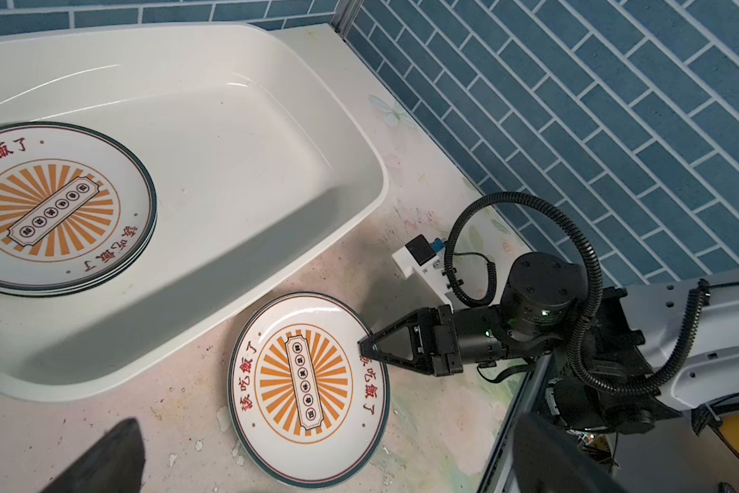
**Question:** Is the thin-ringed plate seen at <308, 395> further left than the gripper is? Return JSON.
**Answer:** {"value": true}

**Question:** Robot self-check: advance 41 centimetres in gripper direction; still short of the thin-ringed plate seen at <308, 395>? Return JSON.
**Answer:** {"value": false}

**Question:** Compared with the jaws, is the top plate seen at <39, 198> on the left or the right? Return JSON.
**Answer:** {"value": "left"}

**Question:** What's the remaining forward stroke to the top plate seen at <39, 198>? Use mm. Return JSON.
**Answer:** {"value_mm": 270}

